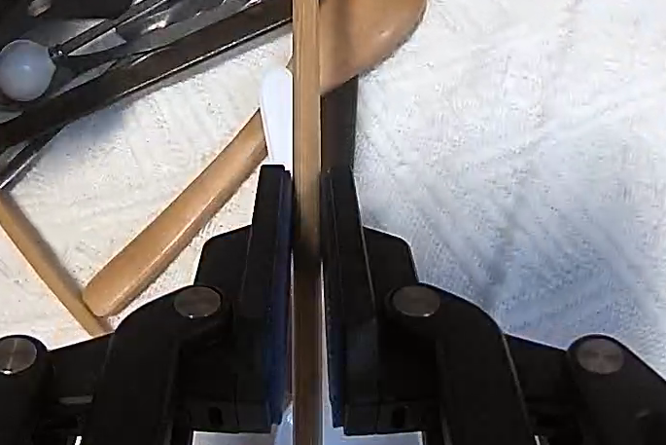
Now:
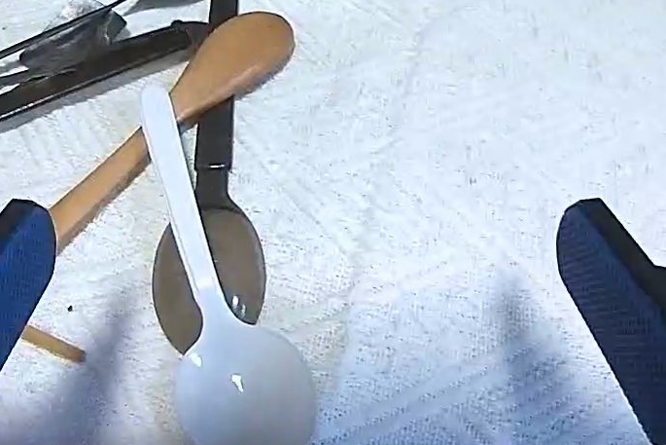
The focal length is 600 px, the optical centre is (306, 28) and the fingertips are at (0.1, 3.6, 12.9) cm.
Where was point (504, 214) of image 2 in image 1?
[657, 237]
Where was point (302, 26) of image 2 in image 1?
out of view
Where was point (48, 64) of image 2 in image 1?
[147, 40]
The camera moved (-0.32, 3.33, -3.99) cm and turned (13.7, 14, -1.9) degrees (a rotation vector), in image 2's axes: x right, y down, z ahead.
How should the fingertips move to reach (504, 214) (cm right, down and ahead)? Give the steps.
In image 1: (657, 237)
Lens distortion: too large to triangulate
Estimated depth ≈ 17.6 cm
Right of the camera ≈ 6.3 cm
Down from the camera ≈ 5.9 cm
From the fingertips = (right, down, depth) - fingertips = (6.3, 5.9, 17.6) - (0.1, 3.6, 12.9) = (6.2, 2.3, 4.7) cm
Between the fingers? no
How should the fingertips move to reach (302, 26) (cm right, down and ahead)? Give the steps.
In image 1: out of view, so can't triangulate
Estimated depth ≈ 24.4 cm
Right of the camera = (x - centre x) · depth / focal length = (302 - 306) · 24.4 / 600 = -0.2 cm
Down from the camera = (y - centre y) · depth / focal length = (26 - 28) · 24.4 / 600 = -0.1 cm
From the fingertips = (right, down, depth) - fingertips = (-0.2, -0.1, 24.4) - (0.1, 3.6, 12.9) = (-0.3, -3.7, 11.5) cm
Between the fingers? no
